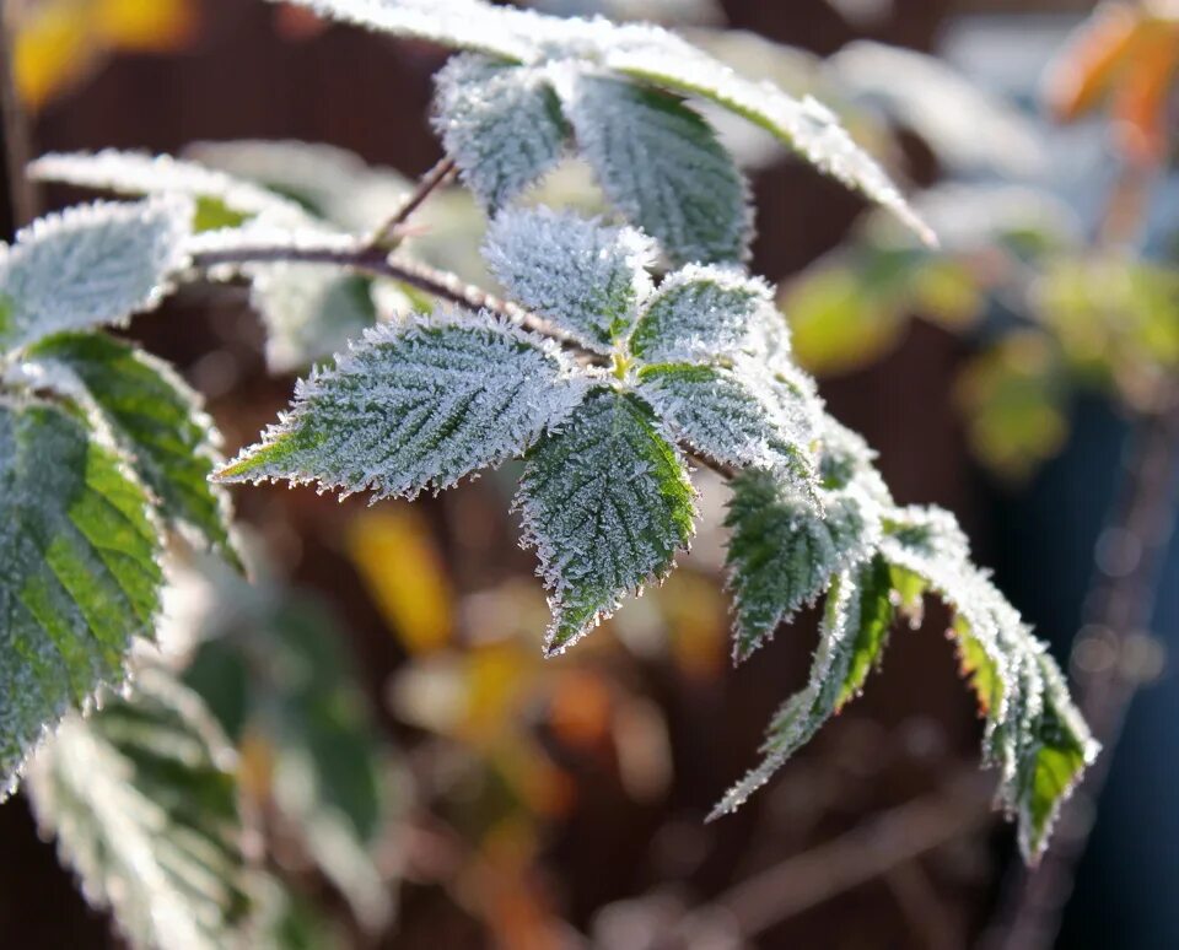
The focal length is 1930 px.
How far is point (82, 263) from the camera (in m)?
0.253
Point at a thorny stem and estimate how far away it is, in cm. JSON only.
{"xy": [418, 280], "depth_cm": 24.7}
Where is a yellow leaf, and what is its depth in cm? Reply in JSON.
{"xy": [403, 575], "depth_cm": 46.1}
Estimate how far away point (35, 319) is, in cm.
24.7
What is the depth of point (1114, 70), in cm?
40.7
